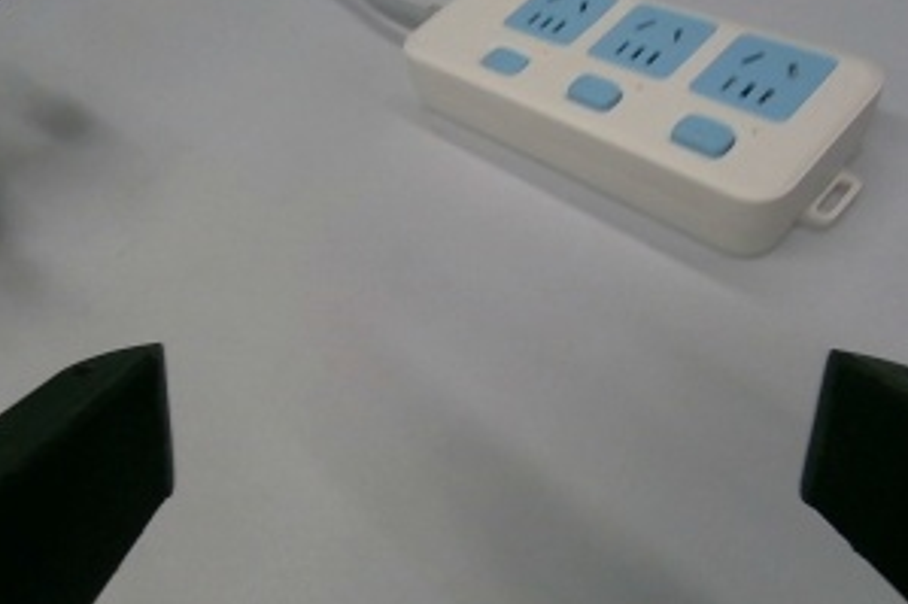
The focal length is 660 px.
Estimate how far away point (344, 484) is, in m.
0.207
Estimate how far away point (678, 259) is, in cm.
21.8
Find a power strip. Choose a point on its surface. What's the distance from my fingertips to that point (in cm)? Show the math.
Where the fingertips would meet: at (470, 353), depth ≈ 11.2 cm
Power strip: at (693, 110), depth ≈ 21.4 cm
Forward = object depth − fingertip depth = 21.4 − 11.2 = 10.2 cm
Right of the fingertips ≈ 8.1 cm
Down from the fingertips ≈ -7.3 cm
Distance = √(forward² + right² + down²) = √(10.2² + 8.1² + (-7.3)²) = 14.9 cm
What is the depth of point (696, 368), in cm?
19.6
